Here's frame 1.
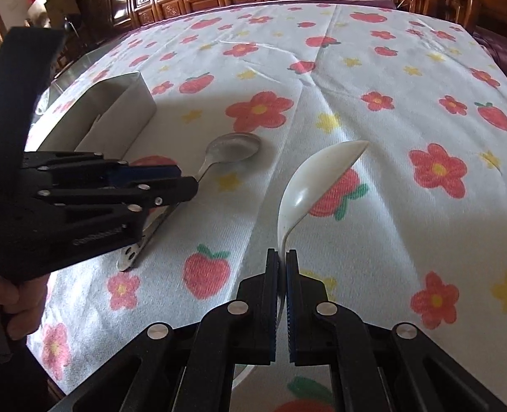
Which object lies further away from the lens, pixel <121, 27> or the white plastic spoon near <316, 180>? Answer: Pixel <121, 27>
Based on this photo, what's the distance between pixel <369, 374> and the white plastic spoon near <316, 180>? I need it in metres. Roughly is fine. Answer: 0.08 m
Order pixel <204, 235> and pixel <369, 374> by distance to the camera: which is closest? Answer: Pixel <369, 374>
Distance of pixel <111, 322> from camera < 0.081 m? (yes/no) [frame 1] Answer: No
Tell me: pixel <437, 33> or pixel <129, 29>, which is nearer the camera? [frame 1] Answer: Pixel <437, 33>
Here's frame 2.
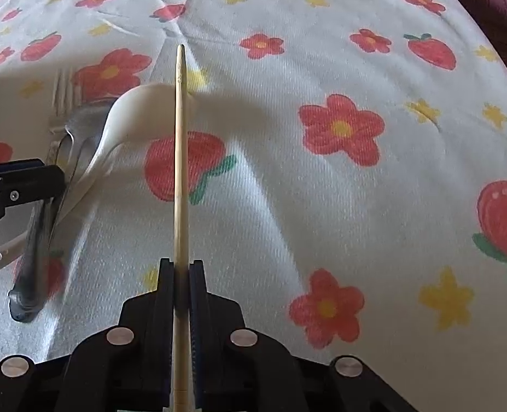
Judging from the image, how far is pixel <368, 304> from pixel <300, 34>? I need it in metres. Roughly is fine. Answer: 0.21 m
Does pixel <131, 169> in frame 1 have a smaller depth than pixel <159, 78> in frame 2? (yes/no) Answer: Yes
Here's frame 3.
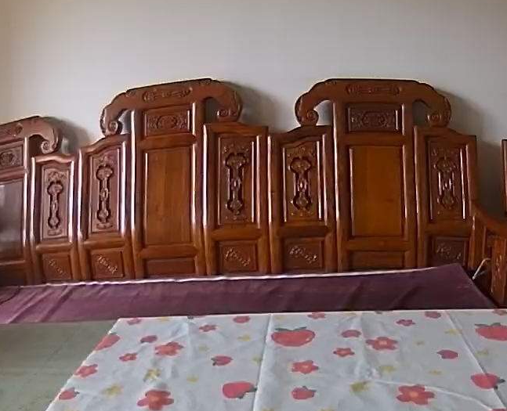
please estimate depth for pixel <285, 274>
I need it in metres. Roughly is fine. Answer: 1.54 m
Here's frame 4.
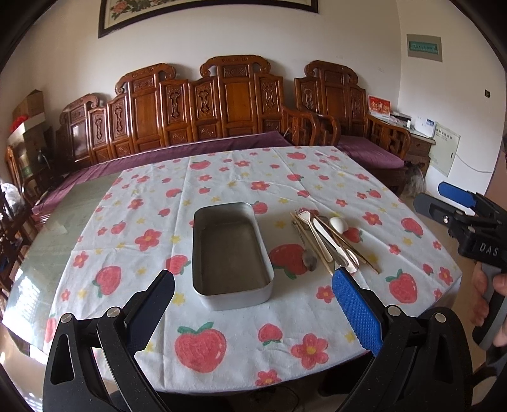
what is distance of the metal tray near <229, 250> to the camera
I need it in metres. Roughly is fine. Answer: 0.38 m
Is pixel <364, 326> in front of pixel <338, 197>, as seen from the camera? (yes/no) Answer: Yes
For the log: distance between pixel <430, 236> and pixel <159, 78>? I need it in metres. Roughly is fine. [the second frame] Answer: 0.21 m
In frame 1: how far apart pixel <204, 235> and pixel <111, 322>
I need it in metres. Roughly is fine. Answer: 0.10 m
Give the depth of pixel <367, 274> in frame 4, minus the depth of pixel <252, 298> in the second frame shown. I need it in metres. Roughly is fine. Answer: 0.17 m
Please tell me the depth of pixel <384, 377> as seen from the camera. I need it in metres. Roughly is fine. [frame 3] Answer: 0.68 m
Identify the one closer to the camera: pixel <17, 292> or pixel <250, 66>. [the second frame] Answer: Pixel <17, 292>
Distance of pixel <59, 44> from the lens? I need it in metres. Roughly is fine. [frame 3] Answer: 1.74 m
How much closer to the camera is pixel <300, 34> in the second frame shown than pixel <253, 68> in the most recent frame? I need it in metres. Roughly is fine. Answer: 0.90 m
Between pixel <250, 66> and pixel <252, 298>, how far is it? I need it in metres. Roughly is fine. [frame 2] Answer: 0.16 m
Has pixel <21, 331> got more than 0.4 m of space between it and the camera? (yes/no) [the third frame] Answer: Yes
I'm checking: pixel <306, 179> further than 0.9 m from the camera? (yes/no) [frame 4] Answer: No
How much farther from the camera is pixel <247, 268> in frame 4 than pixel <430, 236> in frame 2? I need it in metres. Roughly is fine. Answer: 0.18 m
